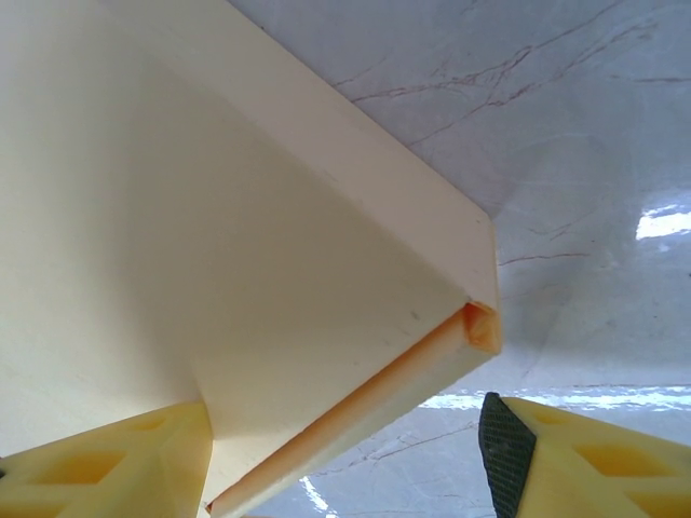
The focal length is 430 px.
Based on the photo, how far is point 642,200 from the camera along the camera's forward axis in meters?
0.080

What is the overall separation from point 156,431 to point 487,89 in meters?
0.087

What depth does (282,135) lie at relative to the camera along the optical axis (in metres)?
0.064

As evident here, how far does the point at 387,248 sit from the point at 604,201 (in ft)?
0.159

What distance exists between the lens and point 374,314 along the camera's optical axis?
6.9cm

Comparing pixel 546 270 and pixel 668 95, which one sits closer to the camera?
pixel 668 95

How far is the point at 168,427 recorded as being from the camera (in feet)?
0.248

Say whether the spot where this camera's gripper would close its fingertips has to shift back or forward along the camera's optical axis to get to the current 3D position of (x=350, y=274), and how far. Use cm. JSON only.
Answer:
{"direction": "back", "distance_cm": 2.5}

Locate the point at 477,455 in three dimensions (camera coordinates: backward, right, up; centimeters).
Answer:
(-12.8, 4.2, -5.9)

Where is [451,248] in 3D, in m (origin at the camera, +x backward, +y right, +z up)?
(-0.071, 0.019, 0.002)

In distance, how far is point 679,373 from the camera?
0.094 meters

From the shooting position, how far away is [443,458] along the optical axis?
0.134 metres

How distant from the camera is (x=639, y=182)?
7.8 centimetres

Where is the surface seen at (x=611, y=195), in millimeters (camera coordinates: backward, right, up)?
(-81, 52, 12)

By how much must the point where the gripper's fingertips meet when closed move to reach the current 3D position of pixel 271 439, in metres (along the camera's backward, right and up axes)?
(-0.001, -0.017, -0.005)

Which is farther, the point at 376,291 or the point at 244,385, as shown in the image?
the point at 244,385

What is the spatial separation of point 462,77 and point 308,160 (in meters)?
0.037

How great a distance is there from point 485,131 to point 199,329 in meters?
0.068

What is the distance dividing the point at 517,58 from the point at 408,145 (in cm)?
2.5

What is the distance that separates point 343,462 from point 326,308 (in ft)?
0.339

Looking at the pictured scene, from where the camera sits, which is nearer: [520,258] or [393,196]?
[393,196]

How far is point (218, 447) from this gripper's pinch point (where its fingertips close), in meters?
0.033

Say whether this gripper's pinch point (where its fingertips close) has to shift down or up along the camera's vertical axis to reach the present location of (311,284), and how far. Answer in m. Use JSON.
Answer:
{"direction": "up", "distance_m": 0.031}

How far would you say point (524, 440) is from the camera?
2.83 inches

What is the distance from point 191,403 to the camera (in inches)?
3.39
